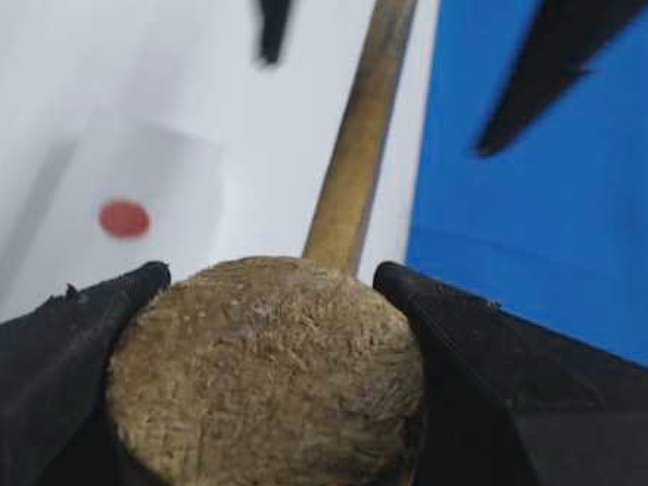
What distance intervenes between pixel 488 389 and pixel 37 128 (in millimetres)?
335

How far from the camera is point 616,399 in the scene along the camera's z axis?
0.320ft

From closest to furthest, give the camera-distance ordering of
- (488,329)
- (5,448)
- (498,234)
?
1. (5,448)
2. (488,329)
3. (498,234)

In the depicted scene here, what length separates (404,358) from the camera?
0.111m

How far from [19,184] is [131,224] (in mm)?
59

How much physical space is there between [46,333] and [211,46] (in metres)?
0.356

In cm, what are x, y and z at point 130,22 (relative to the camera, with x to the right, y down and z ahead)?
(-9.4, -10.7, 45.1)

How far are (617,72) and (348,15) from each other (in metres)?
0.154

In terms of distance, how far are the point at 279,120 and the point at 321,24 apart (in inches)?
2.95

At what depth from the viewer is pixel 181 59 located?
0.445 m

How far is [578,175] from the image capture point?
18.55 inches

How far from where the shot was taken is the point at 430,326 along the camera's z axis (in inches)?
4.95

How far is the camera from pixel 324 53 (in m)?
0.472

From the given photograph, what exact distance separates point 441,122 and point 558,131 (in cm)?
6.5

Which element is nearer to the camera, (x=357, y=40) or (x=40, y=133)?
(x=40, y=133)

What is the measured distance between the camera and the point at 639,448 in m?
0.090

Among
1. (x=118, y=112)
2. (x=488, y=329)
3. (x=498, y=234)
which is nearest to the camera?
(x=488, y=329)

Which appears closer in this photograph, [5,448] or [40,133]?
[5,448]

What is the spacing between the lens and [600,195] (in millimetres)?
467

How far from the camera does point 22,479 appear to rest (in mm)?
96

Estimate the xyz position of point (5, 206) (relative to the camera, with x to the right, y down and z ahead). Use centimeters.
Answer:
(-12.9, -1.5, 37.1)

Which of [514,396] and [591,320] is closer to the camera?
[514,396]

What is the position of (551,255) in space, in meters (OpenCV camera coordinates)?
(0.104, 0.006, 0.436)
